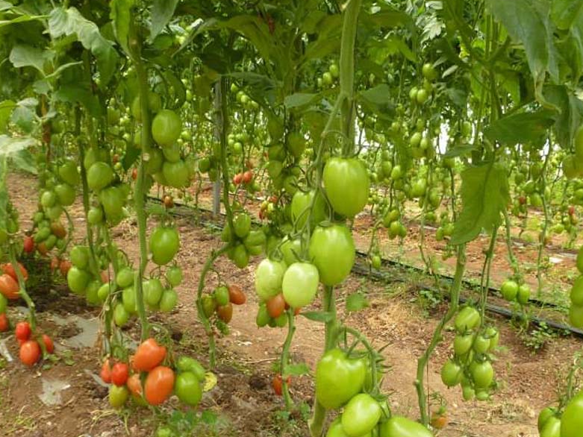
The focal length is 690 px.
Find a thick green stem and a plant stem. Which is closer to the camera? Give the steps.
Thick green stem: pixel (140, 179), depth ~ 103.6 cm
Plant stem: pixel (439, 333), depth ~ 115.7 cm
Depths: 103.6 < 115.7
Answer: thick green stem
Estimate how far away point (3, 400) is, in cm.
154.2
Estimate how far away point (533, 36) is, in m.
0.61
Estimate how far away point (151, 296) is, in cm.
114.4
